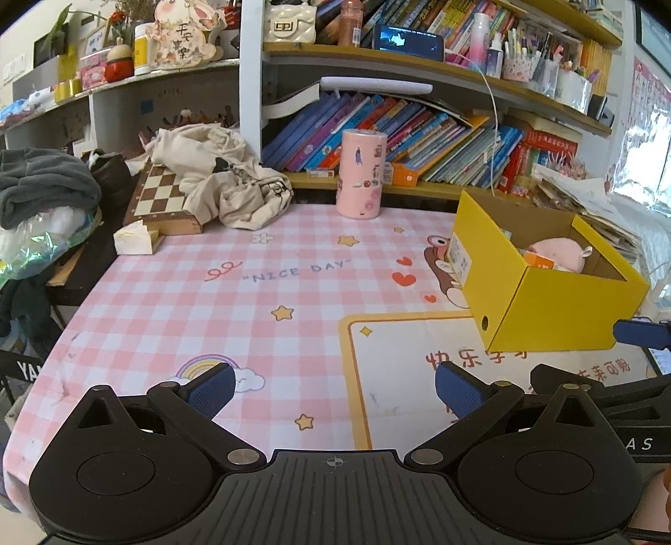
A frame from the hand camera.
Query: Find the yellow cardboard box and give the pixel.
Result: (554, 310)
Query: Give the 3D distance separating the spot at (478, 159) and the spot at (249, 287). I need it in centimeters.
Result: 63.6
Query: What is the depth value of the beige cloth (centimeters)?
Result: 48.8
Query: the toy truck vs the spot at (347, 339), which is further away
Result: Not found
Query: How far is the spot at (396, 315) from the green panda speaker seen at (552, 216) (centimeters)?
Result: Not in view
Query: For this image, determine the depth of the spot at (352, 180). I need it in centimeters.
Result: 54.3
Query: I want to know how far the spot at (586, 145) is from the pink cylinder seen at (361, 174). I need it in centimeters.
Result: 74.5
